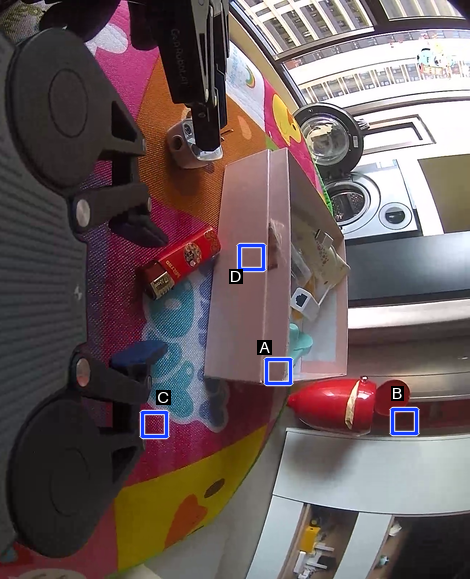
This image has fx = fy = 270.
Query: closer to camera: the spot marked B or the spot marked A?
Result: spot marked A
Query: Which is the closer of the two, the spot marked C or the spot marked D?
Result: spot marked C
